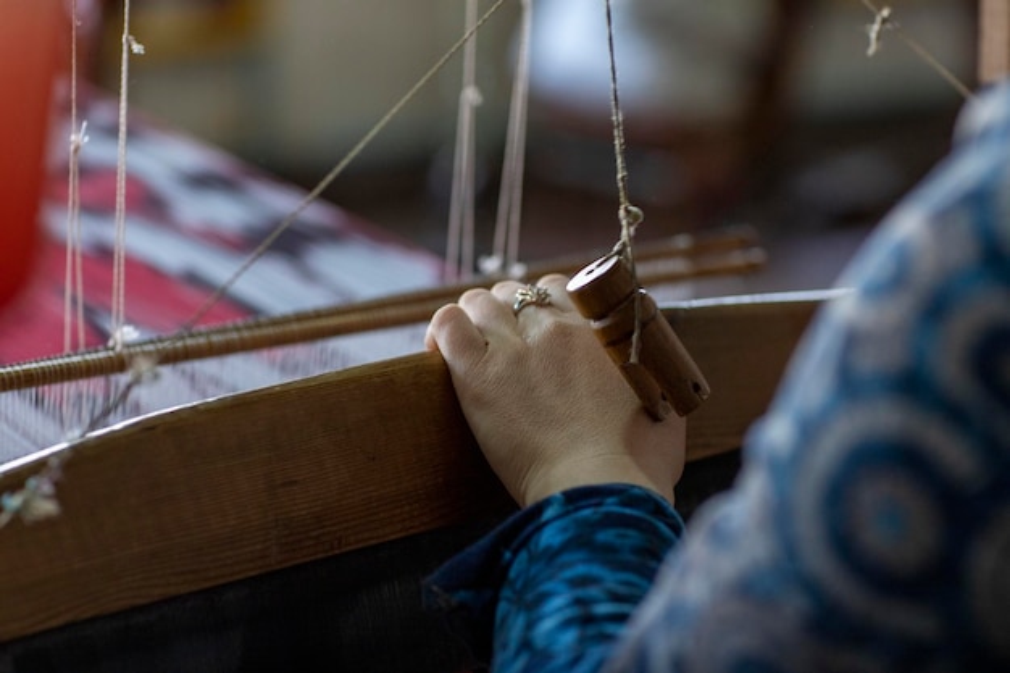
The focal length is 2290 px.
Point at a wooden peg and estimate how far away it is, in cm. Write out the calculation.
Position in the image: (655, 344)
Edges: (588, 267), (689, 412)
Size in pixels = √((689 − 588)² + (412 − 267)²) = 177 px
Real size ≈ 7.5 cm
Depth = focal length × real size / size in pixels = 2290 × 7.5 / 177 = 97.0 cm
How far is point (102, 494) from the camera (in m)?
0.901
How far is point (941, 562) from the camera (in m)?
0.698
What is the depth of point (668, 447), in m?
0.989
